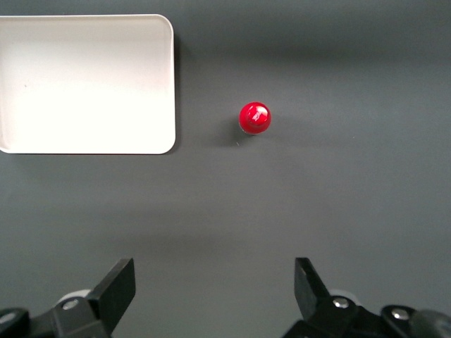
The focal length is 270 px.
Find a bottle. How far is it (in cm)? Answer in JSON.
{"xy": [254, 118], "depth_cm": 41.3}
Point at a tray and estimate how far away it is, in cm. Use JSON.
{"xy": [84, 85], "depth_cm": 52.9}
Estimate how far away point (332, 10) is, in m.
0.512
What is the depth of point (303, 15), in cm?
51.4
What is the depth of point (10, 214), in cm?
55.9
